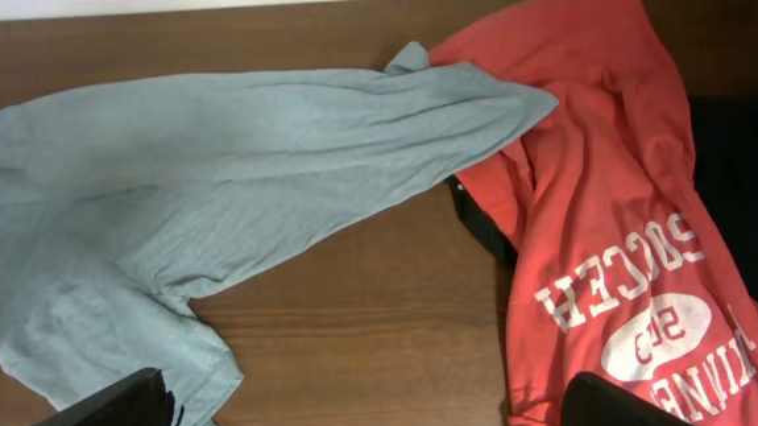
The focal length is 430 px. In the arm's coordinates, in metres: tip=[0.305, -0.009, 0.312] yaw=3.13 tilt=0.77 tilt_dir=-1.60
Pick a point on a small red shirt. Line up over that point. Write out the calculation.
Small red shirt: at (634, 310)
Spot straight below the gripper: (360, 389)
Gap right in the picture ≈ 0.246 m
Gap up in the picture ≈ 0.068 m
Picture right, in the arm's axes = (cos(yaw), sin(yaw)) = (cos(3.13), sin(3.13)) = (-1.000, 0.012)
Picture up, in the arm's axes = (-sin(yaw), cos(yaw)) = (-0.012, -1.000)
Move = gap right * picture right + gap up * picture up = 0.246 * (-1.000, 0.012) + 0.068 * (-0.012, -1.000) = (-0.247, -0.065) m
Target = tip + move = (0.305, -0.009) + (-0.247, -0.065) = (0.058, -0.074) m
Length of the move = sqrt((-0.247)^2 + (-0.065)^2) = 0.255 m
Lined up to begin with (within 0.02 m)? 0.255 >= 0.02, so no
